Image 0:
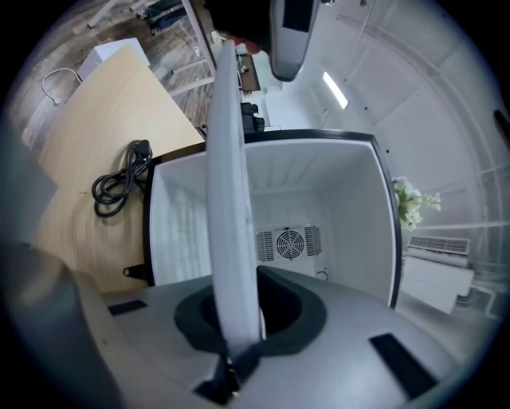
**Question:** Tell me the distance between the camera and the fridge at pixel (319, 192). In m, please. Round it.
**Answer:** 0.4 meters

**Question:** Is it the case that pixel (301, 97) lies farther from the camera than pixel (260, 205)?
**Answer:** Yes

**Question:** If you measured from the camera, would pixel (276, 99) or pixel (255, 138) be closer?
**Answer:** Pixel (255, 138)

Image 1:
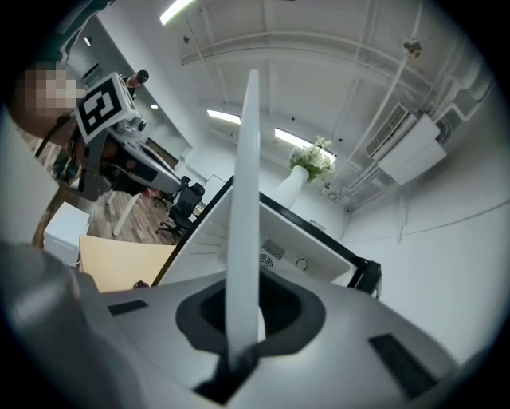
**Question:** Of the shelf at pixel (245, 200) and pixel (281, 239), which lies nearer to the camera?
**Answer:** The shelf at pixel (245, 200)

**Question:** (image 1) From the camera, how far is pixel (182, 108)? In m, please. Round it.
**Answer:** 2.8 meters

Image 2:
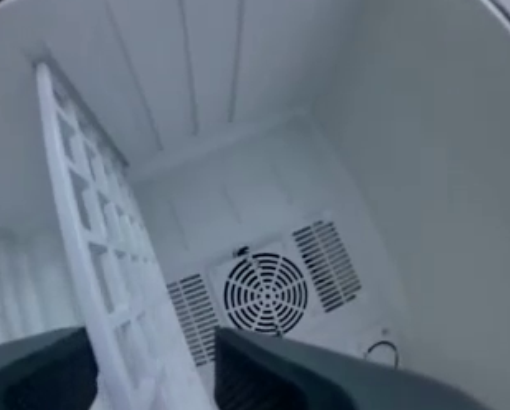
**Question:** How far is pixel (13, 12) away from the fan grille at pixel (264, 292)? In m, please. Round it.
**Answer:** 0.3 meters

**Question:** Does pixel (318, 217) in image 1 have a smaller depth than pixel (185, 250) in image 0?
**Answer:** No

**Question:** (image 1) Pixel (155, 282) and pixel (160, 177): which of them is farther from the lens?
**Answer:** Pixel (155, 282)

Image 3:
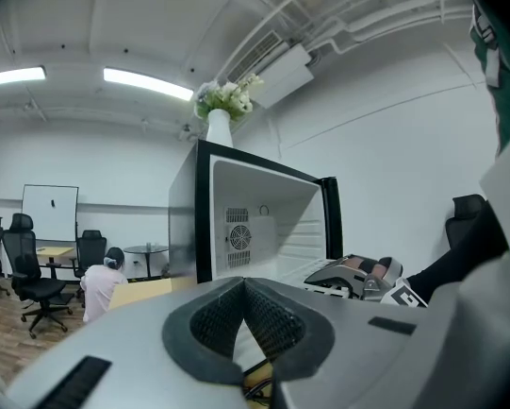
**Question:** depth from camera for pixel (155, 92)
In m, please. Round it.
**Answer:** 1.7 meters

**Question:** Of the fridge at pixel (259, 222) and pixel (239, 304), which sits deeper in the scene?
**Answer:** The fridge at pixel (259, 222)

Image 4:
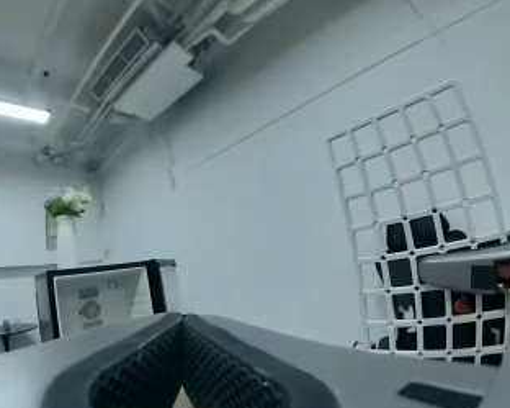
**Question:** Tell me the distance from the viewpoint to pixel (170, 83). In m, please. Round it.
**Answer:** 2.1 meters

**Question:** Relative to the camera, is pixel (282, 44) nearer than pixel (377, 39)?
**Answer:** No

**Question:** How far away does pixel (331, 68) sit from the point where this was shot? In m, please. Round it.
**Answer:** 1.9 meters

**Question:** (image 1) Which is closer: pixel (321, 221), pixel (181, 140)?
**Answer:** Pixel (321, 221)

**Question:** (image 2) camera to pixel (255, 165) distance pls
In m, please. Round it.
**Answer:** 0.3 meters

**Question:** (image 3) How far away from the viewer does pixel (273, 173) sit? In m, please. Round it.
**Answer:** 0.3 meters

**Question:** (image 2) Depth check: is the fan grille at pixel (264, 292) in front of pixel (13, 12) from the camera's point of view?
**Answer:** No

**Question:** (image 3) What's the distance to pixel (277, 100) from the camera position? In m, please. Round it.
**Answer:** 1.9 meters

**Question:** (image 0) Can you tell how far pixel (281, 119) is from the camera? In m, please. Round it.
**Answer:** 3.2 meters

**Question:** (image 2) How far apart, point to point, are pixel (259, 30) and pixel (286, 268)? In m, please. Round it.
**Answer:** 0.2 meters

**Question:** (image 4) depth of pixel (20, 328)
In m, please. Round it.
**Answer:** 1.7 meters

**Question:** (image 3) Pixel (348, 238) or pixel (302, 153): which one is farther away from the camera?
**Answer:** Pixel (302, 153)

